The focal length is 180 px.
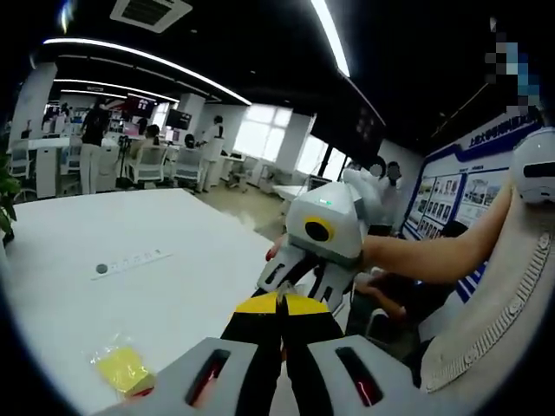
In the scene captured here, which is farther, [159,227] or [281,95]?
[281,95]

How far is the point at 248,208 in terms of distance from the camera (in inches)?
146.60

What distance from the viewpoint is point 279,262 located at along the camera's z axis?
0.183 m

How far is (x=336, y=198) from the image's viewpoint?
0.147 m

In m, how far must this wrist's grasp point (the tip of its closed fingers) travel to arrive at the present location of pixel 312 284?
0.550

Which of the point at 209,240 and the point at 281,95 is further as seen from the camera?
the point at 281,95

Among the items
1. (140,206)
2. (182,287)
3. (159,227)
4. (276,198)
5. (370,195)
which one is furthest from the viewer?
(276,198)

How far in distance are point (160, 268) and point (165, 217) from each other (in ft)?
1.151

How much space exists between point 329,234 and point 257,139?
576.9 cm

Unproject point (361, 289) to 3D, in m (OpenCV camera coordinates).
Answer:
(0.441, 0.445, 0.872)

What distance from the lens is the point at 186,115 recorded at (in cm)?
301.2

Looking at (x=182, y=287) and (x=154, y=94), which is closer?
(x=182, y=287)

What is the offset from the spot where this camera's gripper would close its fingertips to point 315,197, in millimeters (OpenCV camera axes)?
(31, -59, 25)

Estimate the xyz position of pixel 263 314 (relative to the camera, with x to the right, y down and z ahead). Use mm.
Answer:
(-8, 49, 74)

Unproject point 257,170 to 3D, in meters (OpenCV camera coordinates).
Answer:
(-0.661, -1.091, 5.225)

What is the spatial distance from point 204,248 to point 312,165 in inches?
183.91

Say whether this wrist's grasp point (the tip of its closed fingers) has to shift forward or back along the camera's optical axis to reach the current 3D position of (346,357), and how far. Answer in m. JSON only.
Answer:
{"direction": "back", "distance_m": 0.077}

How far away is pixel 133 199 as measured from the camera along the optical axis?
0.720 m

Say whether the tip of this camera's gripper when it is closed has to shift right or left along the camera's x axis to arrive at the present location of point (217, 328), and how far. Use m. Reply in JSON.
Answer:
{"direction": "left", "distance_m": 0.142}

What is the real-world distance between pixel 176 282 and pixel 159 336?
7.29 inches

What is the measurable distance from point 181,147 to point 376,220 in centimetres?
310.7

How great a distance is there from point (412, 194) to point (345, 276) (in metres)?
4.777

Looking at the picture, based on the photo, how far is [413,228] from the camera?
2.959 meters

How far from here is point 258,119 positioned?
5.378 metres

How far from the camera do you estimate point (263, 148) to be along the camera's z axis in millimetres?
5419

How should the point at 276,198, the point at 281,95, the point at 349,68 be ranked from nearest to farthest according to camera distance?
the point at 349,68 < the point at 281,95 < the point at 276,198

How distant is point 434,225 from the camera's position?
201.9 cm
